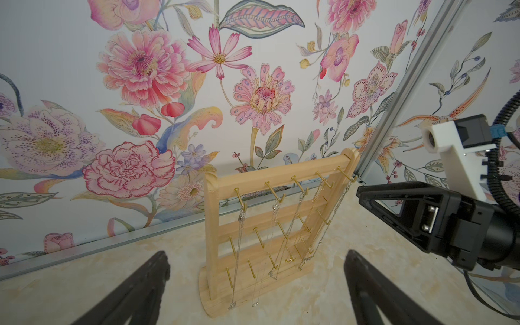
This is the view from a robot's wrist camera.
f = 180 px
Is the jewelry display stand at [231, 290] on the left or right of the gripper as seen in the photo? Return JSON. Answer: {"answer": "left"}
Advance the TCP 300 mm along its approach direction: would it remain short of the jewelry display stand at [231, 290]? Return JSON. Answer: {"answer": false}
